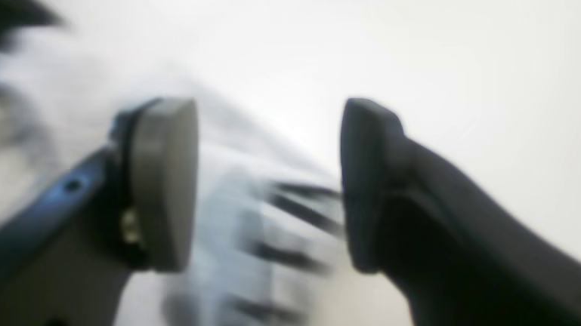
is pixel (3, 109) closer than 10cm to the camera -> No
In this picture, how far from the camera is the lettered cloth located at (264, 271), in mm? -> 234mm
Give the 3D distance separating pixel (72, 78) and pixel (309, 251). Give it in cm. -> 21.7cm
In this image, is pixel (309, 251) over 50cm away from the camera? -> No
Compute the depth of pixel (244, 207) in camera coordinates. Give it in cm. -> 24.6cm
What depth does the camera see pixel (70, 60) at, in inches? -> 12.0in
